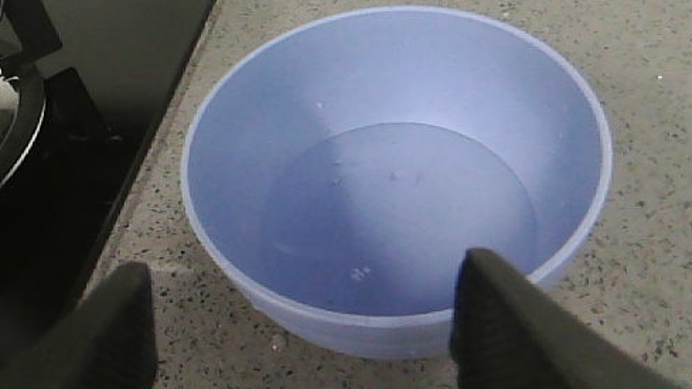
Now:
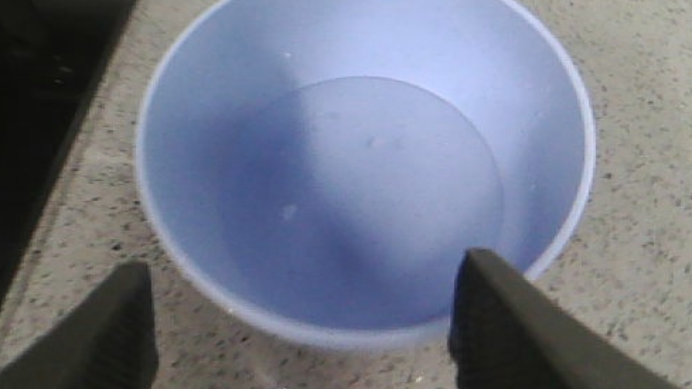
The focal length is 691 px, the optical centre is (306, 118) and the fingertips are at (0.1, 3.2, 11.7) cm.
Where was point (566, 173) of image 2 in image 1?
[588, 186]
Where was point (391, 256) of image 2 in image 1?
[427, 284]
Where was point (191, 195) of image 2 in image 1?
[234, 229]
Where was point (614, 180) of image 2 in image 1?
[647, 207]
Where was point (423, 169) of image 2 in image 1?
[456, 202]
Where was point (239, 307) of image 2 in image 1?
[282, 305]
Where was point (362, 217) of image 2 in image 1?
[399, 249]
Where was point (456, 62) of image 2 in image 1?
[478, 100]
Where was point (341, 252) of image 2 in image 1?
[379, 283]
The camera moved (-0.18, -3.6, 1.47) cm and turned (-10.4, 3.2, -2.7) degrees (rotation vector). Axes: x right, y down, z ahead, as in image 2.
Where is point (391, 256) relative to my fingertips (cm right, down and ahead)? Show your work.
In image 1: (427, 284)
Lens distortion: small
Corrected for the turn = (427, 284) rotated by (10.4, -3.2, 2.7) degrees = (380, 159)
Parallax in y = 159 − 256 = -97 px
Pixels from centre = 159 − 118 = 41 px
Depth = (focal length × move down − pixels from centre × move ahead) ÷ parallax = (691 × (-3.6) − 41 × 1.47) ÷ (-97) = (-2487.6 − 60.27) ÷ (-97) = -2547.87 ÷ (-97) = 26.3 cm
Right of the camera = (x − centre x) × depth ÷ focal length = (391 − 306) × 26.3 ÷ 691 = 3.2 cm
Down from the camera = (y − centre y) × depth ÷ focal length = (256 − 118) × 26.3 ÷ 691 = 5.3 cm
Offset = (right, down, depth) − fingertips = (3.2, 5.3, 26.3) − (0.1, 3.2, 11.7) = (3.1, 2.1, 14.6) cm
Between the fingers? no
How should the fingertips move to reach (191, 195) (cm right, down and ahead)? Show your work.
In image 1: (234, 229)
Lens distortion: small
Corrected for the turn = (234, 229) rotated by (10.4, -3.2, 2.7) degrees = (194, 99)
Parallax in y = 99 − 195 = -96 px
Pixels from centre = 99 − 118 = -19 px
Depth = (focal length × move down − pixels from centre × move ahead) ÷ parallax = (691 × (-3.6) − (-19) × 1.47) ÷ (-96) = (-2487.6 − (-27.93)) ÷ (-96) = -2459.67 ÷ (-96) = 25.6 cm
Right of the camera = (x − centre x) × depth ÷ focal length = (191 − 306) × 25.6 ÷ 691 = -4.3 cm
Down from the camera = (y − centre y) × depth ÷ focal length = (195 − 118) × 25.6 ÷ 691 = 2.9 cm
Offset = (right, down, depth) − fingertips = (-4.3, 2.9, 25.6) − (0.1, 3.2, 11.7) = (-4.4, -0.3, 13.9) cm
Between the fingers? no
